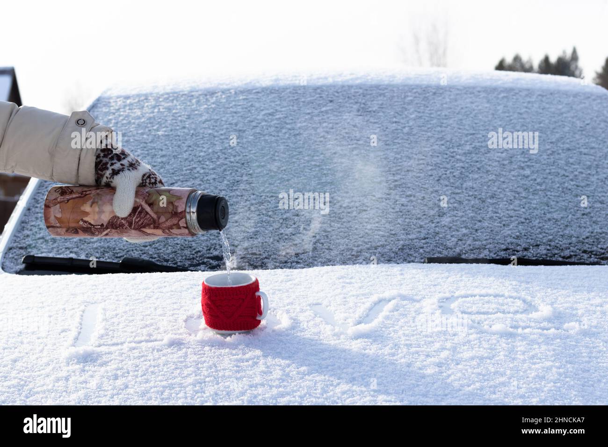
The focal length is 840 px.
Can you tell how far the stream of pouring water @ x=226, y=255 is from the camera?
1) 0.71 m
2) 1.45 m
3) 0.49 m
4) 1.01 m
2
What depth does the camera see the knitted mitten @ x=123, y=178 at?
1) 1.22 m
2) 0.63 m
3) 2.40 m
1
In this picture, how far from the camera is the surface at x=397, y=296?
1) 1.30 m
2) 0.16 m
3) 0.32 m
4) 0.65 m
1
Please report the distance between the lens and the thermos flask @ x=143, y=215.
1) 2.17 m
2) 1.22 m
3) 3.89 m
2
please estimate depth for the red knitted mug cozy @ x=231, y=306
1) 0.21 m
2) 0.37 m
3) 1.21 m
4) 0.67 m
3
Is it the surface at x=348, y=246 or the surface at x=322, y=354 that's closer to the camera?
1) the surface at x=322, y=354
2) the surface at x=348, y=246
1
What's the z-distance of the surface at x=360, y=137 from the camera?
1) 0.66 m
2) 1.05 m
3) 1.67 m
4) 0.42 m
3
